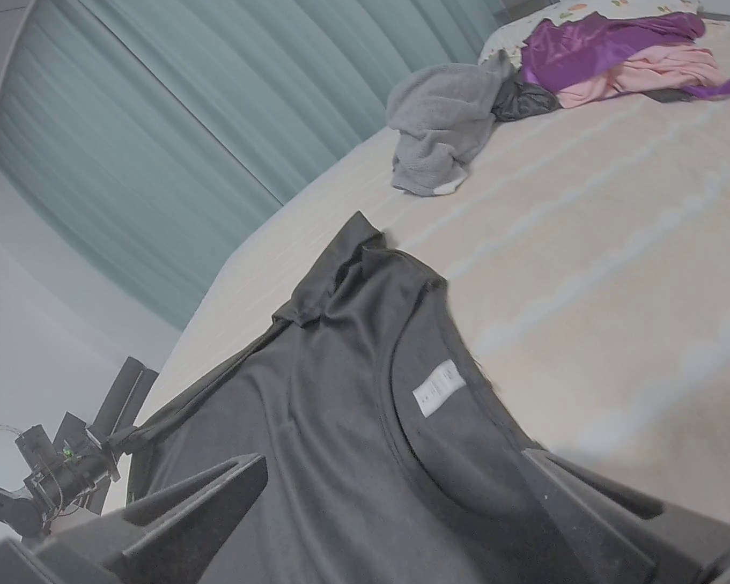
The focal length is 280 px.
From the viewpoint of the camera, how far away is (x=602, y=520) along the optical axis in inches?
1.45

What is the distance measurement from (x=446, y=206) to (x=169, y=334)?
106.19 inches

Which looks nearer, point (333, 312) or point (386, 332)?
point (386, 332)

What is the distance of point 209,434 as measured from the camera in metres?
0.299

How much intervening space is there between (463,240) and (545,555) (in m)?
0.221

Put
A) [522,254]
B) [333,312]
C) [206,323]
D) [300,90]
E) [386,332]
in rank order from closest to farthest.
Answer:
[522,254]
[386,332]
[333,312]
[206,323]
[300,90]

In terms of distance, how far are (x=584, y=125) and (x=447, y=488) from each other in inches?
14.45

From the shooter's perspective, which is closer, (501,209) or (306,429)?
(306,429)

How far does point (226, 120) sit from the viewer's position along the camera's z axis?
1290mm

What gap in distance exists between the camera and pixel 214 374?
395mm

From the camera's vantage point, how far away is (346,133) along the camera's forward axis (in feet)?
4.465

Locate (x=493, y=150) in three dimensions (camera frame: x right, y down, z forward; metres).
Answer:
(0.160, -0.184, 0.315)

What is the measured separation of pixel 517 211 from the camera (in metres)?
0.210

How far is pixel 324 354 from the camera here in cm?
24.8

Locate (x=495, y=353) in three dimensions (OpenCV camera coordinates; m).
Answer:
(0.074, 0.034, 0.145)

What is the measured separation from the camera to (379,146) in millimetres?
786

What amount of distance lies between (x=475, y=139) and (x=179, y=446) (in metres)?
0.611

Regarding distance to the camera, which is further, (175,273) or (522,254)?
(175,273)

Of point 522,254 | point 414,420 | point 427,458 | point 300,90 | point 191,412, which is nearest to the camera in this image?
point 427,458

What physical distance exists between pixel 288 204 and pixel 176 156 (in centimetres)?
87.7

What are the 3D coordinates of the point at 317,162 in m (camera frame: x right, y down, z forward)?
(-0.262, -0.709, 1.455)

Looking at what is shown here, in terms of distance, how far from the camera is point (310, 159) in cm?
144.4

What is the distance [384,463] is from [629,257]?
0.188m
